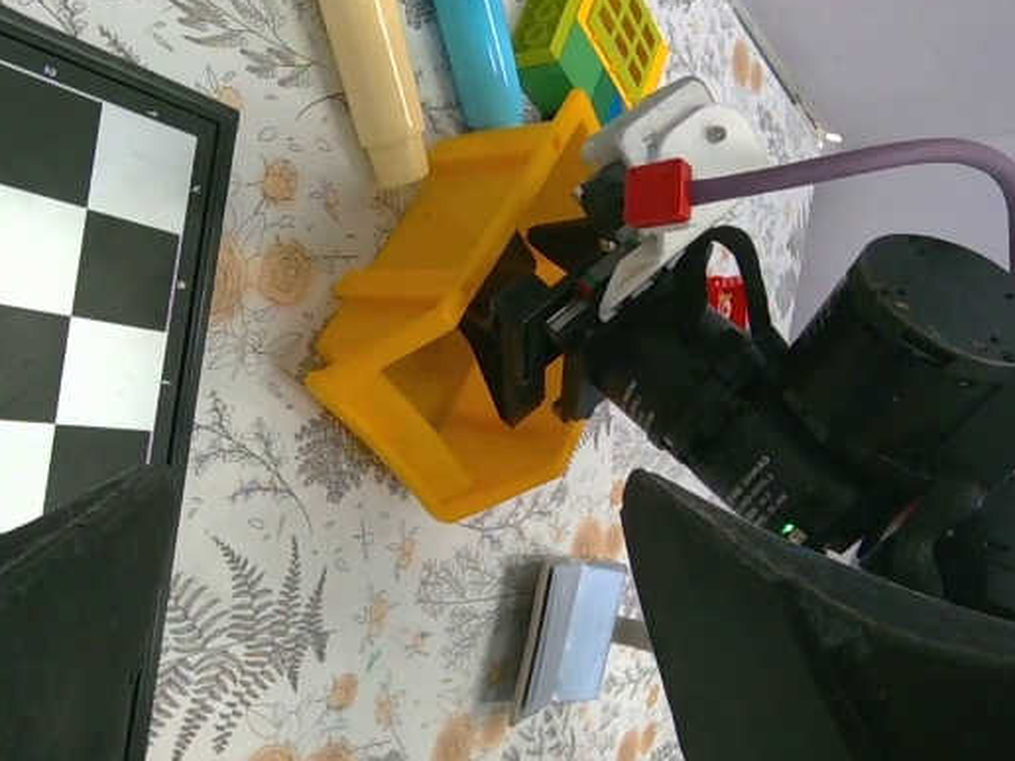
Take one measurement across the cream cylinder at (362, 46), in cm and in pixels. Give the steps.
Actual span: about 3.0 cm
Edges: (335, 53), (404, 36)
Apparent span = sqrt((404 - 335)^2 + (53 - 36)^2) = 71 px
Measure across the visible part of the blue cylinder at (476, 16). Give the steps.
Actual span: about 3.3 cm
Edges: (440, 24), (505, 10)
Apparent span = sqrt((505 - 440)^2 + (24 - 10)^2) = 66 px
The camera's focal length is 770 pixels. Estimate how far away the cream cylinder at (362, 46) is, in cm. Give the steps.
Depth = focal length * actual span / apparent span = 770 * 3.0 / 71 = 32.5 cm
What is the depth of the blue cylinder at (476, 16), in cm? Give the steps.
Depth = focal length * actual span / apparent span = 770 * 3.3 / 66 = 38.5 cm
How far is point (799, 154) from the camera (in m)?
0.816
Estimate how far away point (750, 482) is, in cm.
28.3
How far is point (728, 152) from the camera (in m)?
0.245
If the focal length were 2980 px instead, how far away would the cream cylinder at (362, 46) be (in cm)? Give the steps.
Depth = focal length * actual span / apparent span = 2980 * 3.0 / 71 = 125.9 cm
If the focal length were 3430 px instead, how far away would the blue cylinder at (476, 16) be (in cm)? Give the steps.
Depth = focal length * actual span / apparent span = 3430 * 3.3 / 66 = 171.5 cm
